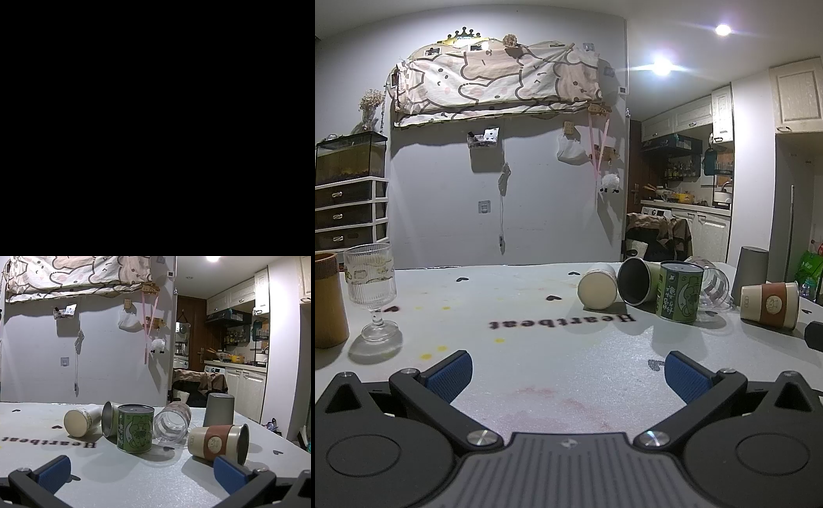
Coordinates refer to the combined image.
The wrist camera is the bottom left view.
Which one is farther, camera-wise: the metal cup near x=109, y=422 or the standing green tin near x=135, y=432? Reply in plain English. For the metal cup near x=109, y=422 versus the standing green tin near x=135, y=432, the deeper object is the metal cup.
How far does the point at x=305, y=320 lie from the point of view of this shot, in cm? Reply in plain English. The point at x=305, y=320 appears at a camera distance of 147.4 cm.
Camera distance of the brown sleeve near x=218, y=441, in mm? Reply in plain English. The camera is separated from the brown sleeve near x=218, y=441 by 357 mm.
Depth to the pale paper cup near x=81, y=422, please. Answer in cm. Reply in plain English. The pale paper cup near x=81, y=422 appears at a camera distance of 45.1 cm.
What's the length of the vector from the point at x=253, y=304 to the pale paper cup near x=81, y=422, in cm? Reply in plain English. Straight-line distance, the point at x=253, y=304 to the pale paper cup near x=81, y=422: 262.2 cm.
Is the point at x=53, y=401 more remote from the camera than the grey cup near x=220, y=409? yes
